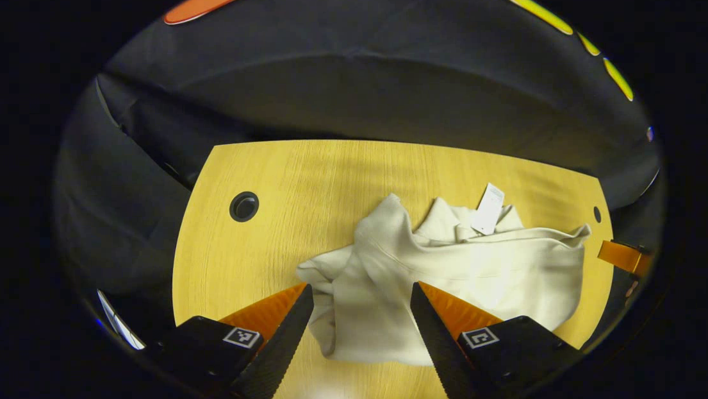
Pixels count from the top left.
Compared with the cream garment at (x=444, y=278), is the white paper tag at (x=489, y=201) farther from the camera? Reply YES or NO.
YES.

Please determine how far apart the white paper tag at (x=489, y=201) and the yellow wooden table at (x=316, y=182) are. I need it in cm. Tell me briefly.
Estimated: 29.2 cm.

Checking: how far is the point at (x=493, y=204) from my camera right now (cm)? Tell me briefly.
Around 28.3 cm.

Check the photo: how much farther is the point at (x=528, y=160) than the point at (x=355, y=270) (cm)? Tell me briefly.
About 10.1 cm.

camera to the yellow wooden table at (x=316, y=182) distance pls
I need it in cm. Tell me briefly.
Approximately 33.3 cm.

